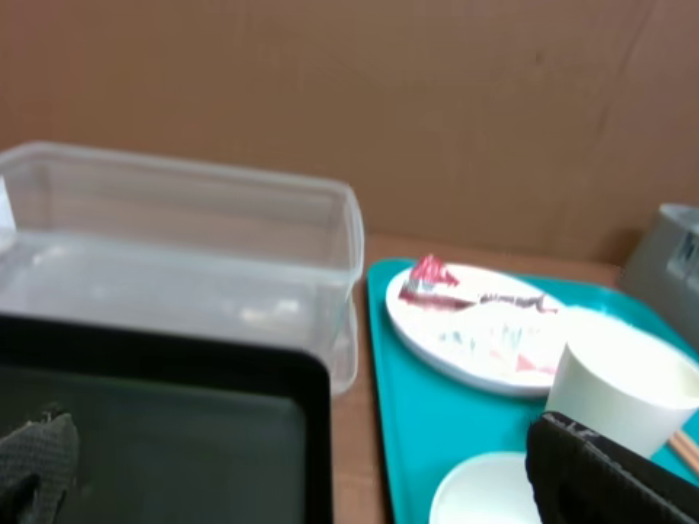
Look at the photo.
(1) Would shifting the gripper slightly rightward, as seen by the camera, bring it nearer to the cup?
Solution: Yes.
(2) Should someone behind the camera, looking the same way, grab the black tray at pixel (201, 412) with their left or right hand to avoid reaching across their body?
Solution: Left.
